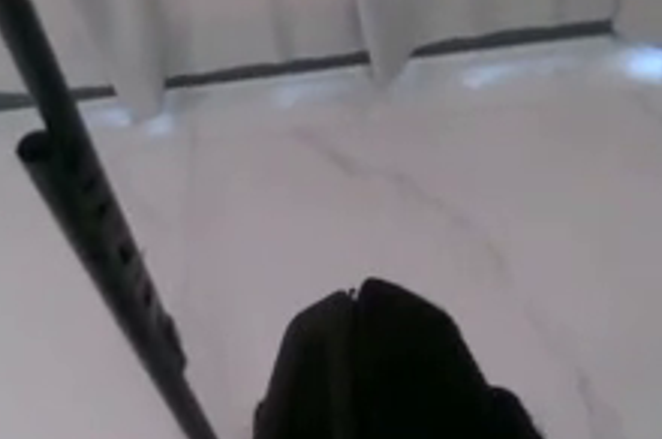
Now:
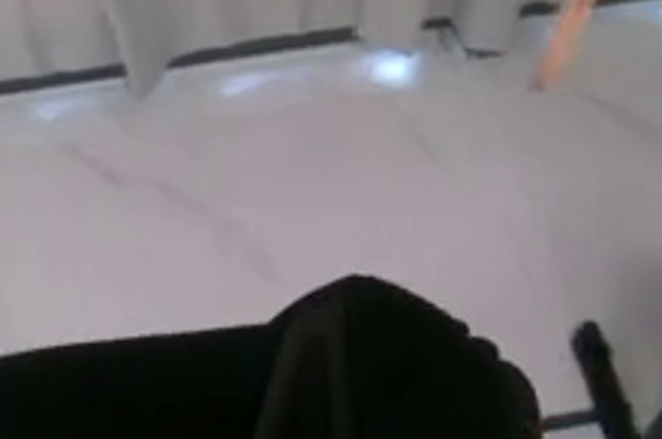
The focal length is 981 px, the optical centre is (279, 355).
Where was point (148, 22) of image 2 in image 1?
[396, 11]
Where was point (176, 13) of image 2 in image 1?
[424, 2]
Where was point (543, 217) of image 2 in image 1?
out of view
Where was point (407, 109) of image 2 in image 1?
out of view
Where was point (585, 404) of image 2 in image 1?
out of view
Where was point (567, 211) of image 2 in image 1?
out of view
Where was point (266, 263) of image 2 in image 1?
[500, 262]
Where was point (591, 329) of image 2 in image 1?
out of view
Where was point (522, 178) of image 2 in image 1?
out of view
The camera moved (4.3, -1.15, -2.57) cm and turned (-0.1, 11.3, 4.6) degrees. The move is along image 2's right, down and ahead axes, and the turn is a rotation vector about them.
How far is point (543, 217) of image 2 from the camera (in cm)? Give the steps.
Match in image 1: out of view, so can't triangulate
Depth by eye ≈ 142.6 cm
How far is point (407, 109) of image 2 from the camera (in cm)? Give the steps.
Match in image 1: out of view, so can't triangulate
Depth by eye ≈ 152.5 cm
